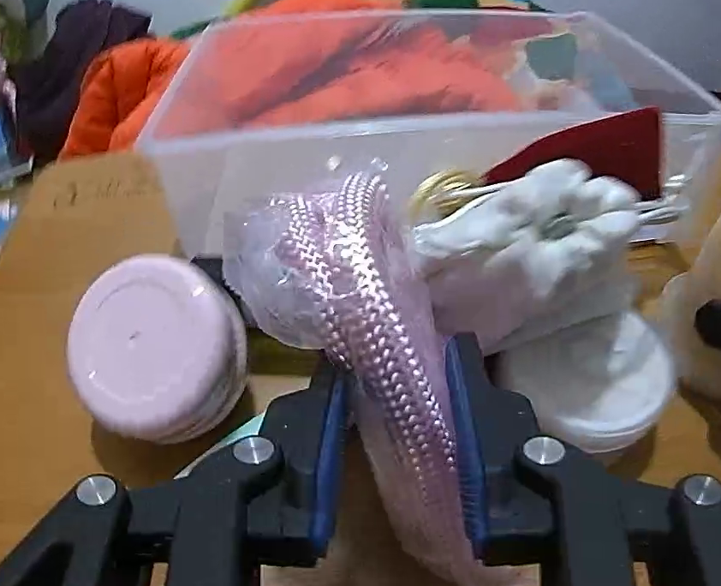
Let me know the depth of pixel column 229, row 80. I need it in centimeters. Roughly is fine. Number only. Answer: 31
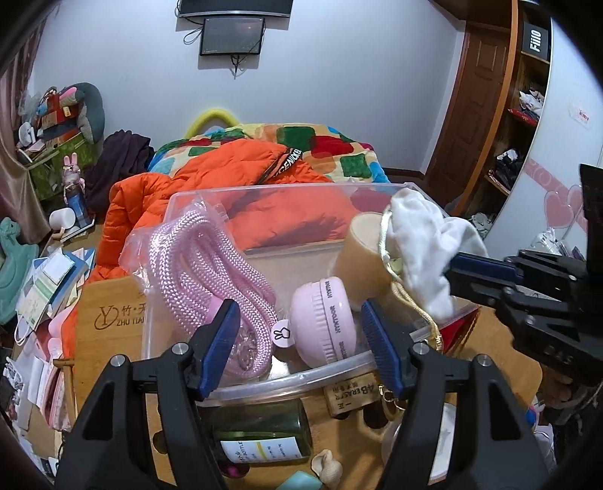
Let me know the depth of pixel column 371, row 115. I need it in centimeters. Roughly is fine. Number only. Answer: 174
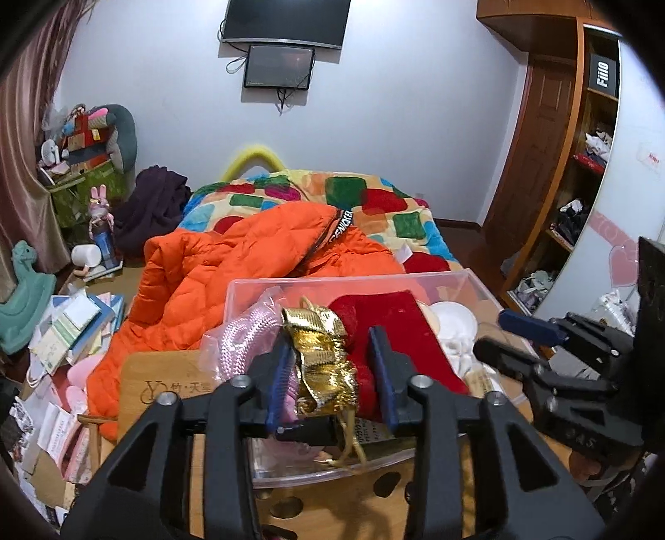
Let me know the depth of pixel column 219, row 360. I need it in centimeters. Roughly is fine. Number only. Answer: 13
